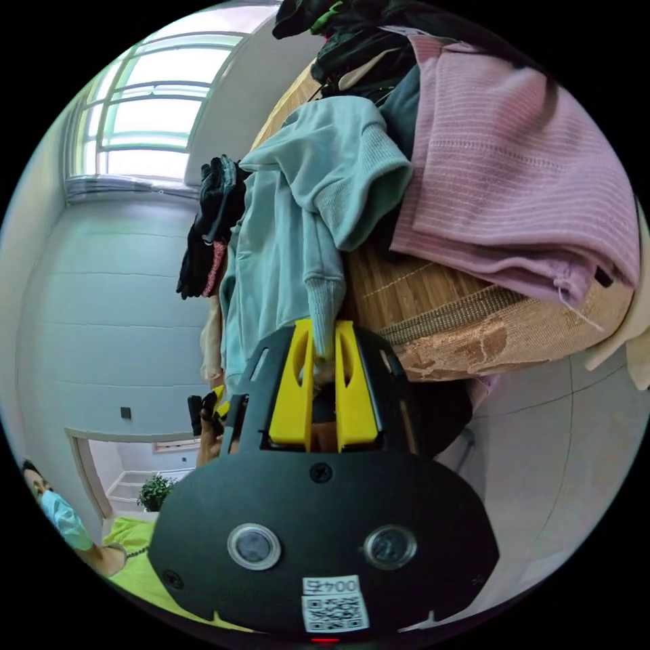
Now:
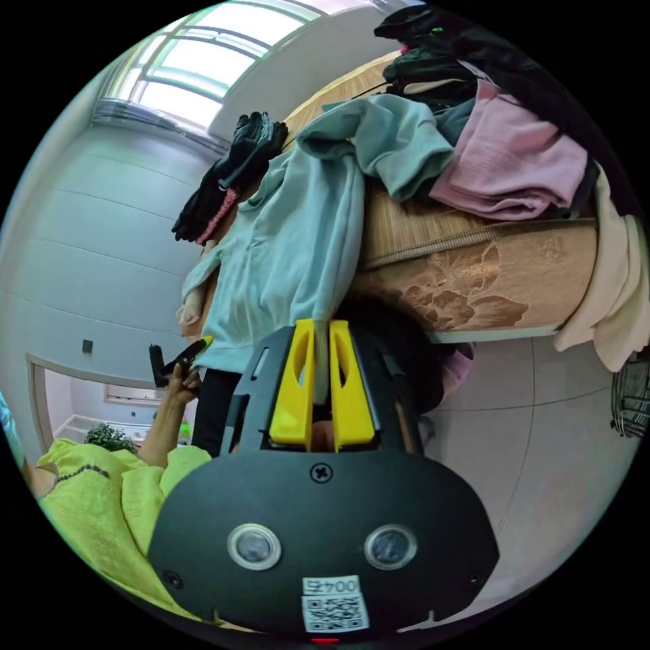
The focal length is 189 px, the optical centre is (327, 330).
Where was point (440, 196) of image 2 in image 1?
[406, 249]
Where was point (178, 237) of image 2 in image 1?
[184, 296]
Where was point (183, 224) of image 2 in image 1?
[185, 283]
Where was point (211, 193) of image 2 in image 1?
[200, 250]
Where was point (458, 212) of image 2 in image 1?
[437, 267]
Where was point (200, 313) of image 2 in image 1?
[221, 369]
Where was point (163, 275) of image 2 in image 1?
[182, 330]
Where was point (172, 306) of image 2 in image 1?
[199, 356]
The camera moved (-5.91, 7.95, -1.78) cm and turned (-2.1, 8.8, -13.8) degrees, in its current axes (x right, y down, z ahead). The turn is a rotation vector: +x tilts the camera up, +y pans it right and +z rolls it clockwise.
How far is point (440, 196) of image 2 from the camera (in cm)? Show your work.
Match in image 1: (406, 249)
Lens distortion: too large to triangulate
Depth ≈ 12.9 cm
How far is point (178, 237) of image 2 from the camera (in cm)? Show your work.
Match in image 1: (184, 296)
Lens distortion: too large to triangulate
Depth ≈ 81.8 cm
